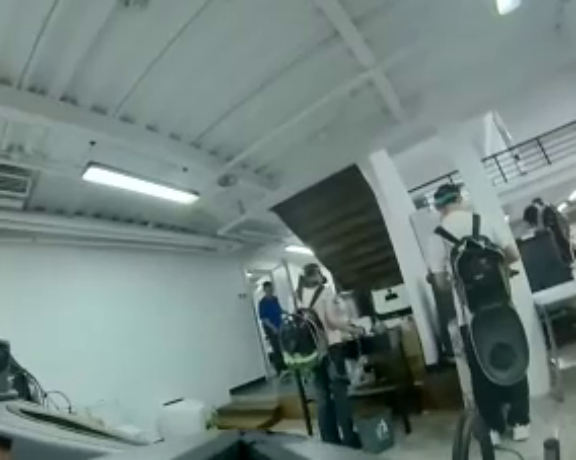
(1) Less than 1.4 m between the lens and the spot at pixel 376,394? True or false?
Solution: false
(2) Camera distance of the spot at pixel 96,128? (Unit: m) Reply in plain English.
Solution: It's roughly 1.86 m from the lens.
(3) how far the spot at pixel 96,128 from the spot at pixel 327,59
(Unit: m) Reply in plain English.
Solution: Close to 1.73 m.
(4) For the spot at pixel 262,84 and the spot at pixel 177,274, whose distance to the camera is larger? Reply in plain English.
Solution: I think the spot at pixel 177,274.
